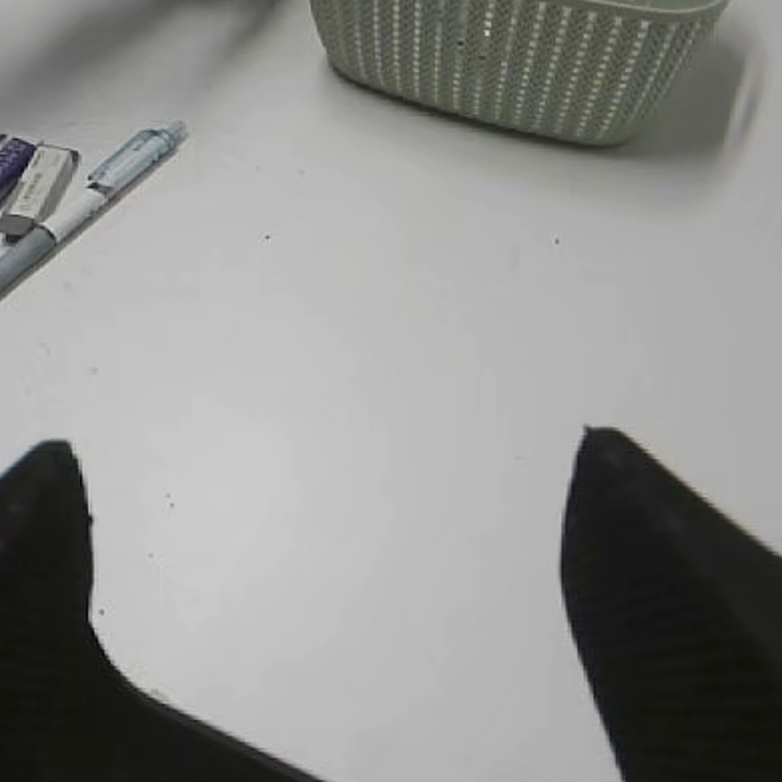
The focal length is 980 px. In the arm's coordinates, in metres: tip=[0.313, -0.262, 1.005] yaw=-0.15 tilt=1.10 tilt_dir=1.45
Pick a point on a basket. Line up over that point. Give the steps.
Basket: at (564, 47)
Where the gripper would land: below the image
Error right in the image ≈ 0.101 m
Error up in the image ≈ 0.301 m
Image right, in the arm's axes = (cos(yaw), sin(yaw)) = (cos(-0.15), sin(-0.15)) = (0.989, -0.149)
Image up, in the arm's axes = (-sin(yaw), cos(yaw)) = (0.149, 0.989)
Move = error right · image right + error up · image up = 0.101 · (0.989, -0.149) + 0.301 · (0.149, 0.989) = (0.145, 0.283) m
Target = tip + move = (0.313, -0.262) + (0.145, 0.283) = (0.458, 0.021) m
Distance to move = √(0.145² + 0.283²) = 0.318 m
Already lined up (within 0.02 m)? 0.318 ≥ 0.02, so no
